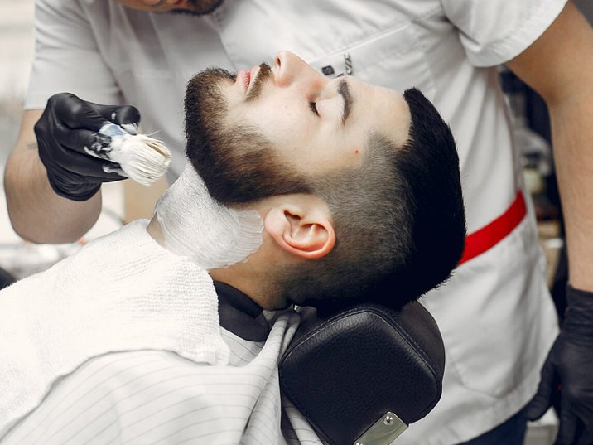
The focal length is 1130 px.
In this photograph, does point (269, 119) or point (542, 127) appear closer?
point (269, 119)

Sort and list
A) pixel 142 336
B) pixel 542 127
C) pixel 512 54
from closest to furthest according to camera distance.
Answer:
pixel 142 336, pixel 512 54, pixel 542 127

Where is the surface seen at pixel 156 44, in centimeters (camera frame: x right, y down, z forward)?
(-21, -27, 171)

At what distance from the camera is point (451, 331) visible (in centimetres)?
169

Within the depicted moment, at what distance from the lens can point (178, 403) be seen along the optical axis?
3.75 feet

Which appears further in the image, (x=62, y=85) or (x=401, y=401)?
(x=62, y=85)

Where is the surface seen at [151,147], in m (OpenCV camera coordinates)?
(-0.17, -0.09, 1.32)

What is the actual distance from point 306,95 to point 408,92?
14cm

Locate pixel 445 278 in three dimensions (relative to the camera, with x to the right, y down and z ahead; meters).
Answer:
(0.18, 0.07, 1.38)

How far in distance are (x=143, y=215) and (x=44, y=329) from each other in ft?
4.19

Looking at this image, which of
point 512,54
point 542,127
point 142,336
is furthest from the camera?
point 542,127

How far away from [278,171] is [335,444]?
0.31 metres

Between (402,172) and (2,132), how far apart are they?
5.62 ft

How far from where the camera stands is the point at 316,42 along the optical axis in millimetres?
1627

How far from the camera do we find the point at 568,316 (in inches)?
67.9

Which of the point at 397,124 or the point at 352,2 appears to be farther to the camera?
the point at 352,2

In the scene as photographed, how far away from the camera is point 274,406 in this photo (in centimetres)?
123

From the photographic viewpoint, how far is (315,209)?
131 cm

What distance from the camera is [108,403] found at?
1137 mm

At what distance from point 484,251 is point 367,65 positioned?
0.34m

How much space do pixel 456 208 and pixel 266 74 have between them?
28 cm

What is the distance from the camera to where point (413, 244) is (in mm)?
1323

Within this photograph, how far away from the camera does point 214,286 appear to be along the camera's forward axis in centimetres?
129
